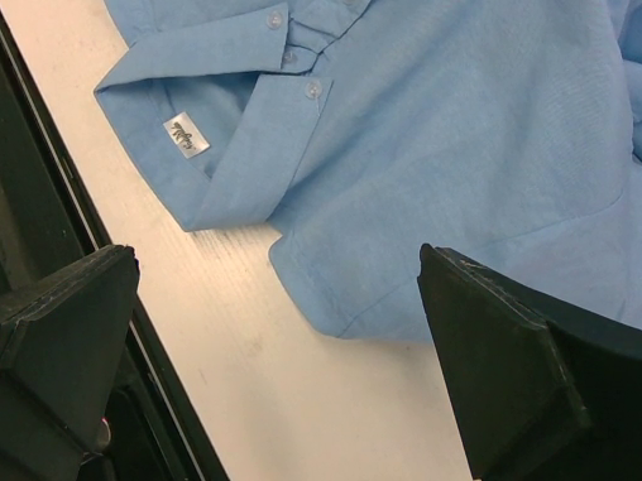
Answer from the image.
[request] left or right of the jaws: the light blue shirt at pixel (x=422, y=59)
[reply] right
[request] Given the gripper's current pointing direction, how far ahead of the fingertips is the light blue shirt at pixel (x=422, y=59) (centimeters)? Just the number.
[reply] 13.8
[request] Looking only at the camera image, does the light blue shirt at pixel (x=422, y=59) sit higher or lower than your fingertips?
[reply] higher
